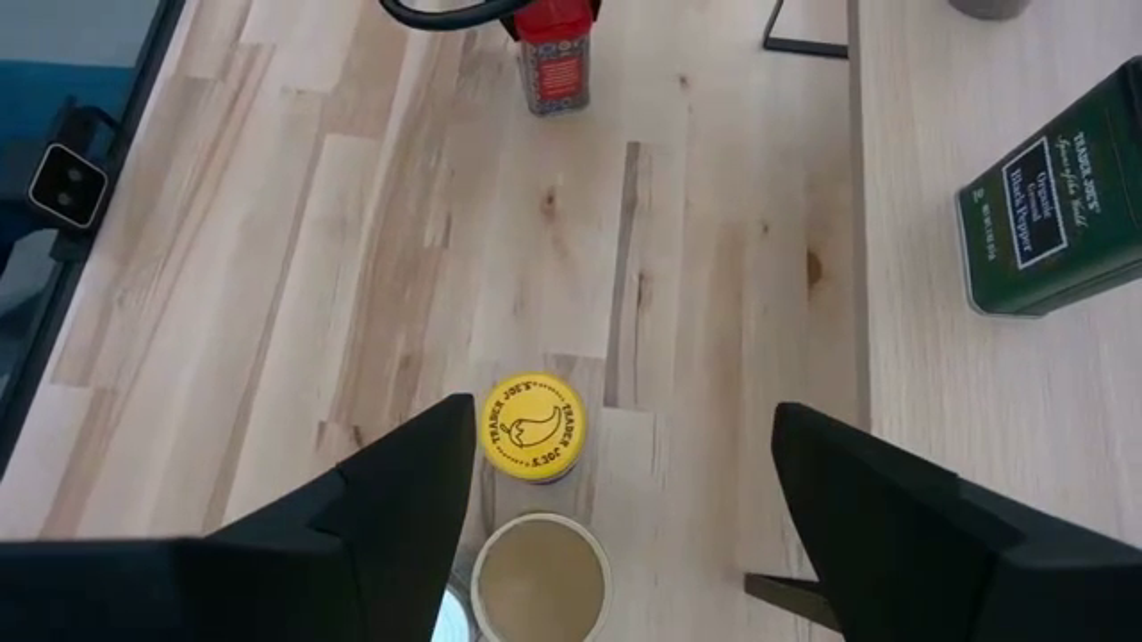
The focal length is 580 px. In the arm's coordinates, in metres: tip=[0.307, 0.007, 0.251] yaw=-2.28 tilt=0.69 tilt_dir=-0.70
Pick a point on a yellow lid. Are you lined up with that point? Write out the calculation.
Yellow lid: at (532, 419)
Spot straight below the gripper: (594, 494)
Gap right in the picture ~ -0.031 m
Gap up in the picture ~ 0.026 m
Picture right, in the arm's axes = (cos(yaw), sin(yaw)) = (cos(-2.28), sin(-2.28)) = (-0.651, -0.759)
Picture up, in the arm's axes = (-sin(yaw), cos(yaw)) = (0.759, -0.651)
Move = gap right * picture right + gap up * picture up = -0.031 * (-0.651, -0.759) + 0.026 * (0.759, -0.651) = (0.040, 0.007) m
New position = tip + move = (0.307, 0.007) + (0.040, 0.007) = (0.347, 0.014) m
Distance to move = sqrt(0.040**2 + 0.007**2) = 0.041 m
Lined up (within 0.02 m)? 0.041 >= 0.02, so no
